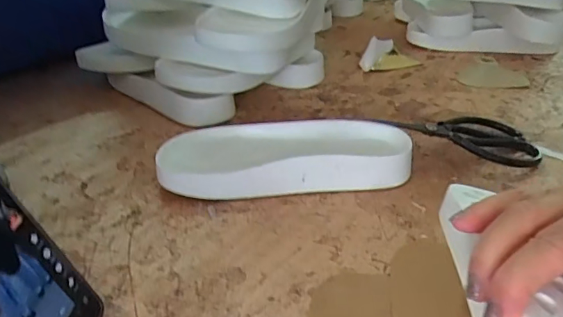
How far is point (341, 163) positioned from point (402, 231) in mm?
77

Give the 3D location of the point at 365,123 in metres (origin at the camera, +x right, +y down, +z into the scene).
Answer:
(0.083, -0.035, 0.464)

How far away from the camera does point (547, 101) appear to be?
1.911ft

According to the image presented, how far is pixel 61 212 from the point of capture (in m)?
0.402

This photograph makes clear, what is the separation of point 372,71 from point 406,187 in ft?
0.928

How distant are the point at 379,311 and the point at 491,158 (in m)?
0.221

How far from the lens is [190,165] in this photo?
0.414m

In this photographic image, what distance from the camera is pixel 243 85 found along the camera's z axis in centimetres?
53.0

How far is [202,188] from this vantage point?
15.98 inches

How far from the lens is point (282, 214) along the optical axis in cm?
39.6

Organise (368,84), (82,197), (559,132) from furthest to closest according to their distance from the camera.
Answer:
(368,84) > (559,132) > (82,197)

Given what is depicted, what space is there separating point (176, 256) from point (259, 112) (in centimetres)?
25.5

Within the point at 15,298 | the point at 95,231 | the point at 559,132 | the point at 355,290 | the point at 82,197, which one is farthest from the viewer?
the point at 559,132

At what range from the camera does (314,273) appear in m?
0.338

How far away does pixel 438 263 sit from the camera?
342mm

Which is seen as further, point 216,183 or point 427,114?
point 427,114

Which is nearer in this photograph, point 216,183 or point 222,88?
point 216,183

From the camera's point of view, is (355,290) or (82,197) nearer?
(355,290)

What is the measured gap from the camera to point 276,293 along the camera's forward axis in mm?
321

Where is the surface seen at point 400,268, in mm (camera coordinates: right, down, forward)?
(86, 80, 340)

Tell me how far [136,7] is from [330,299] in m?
0.405

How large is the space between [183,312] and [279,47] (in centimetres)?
29.2

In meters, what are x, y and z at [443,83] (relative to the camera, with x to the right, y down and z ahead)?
(0.218, -0.101, 0.635)
